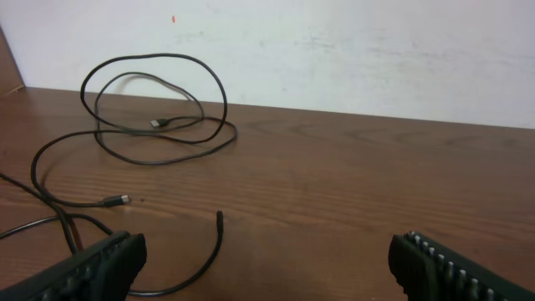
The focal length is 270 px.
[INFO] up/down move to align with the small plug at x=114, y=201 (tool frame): down by 4.9in
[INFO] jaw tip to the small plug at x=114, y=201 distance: 11.6in
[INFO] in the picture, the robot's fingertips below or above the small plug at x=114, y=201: below
